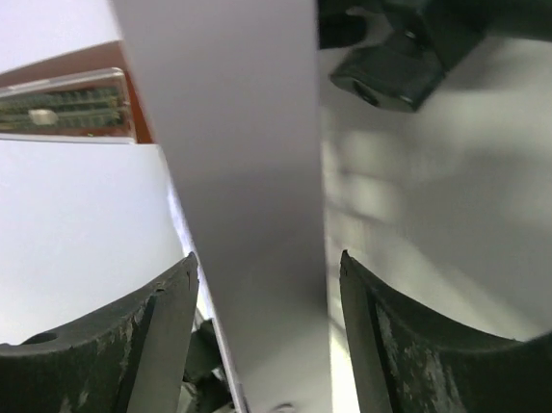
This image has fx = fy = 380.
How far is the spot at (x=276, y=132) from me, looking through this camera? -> ~3.9 in
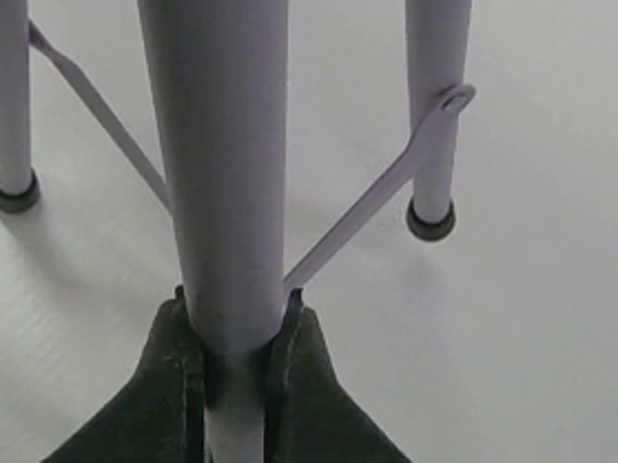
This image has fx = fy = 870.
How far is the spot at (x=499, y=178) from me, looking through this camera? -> ~15.8 in
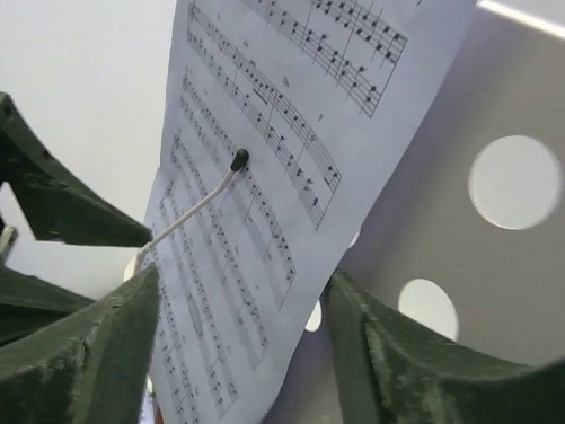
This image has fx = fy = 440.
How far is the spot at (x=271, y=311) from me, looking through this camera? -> ~7.1 in
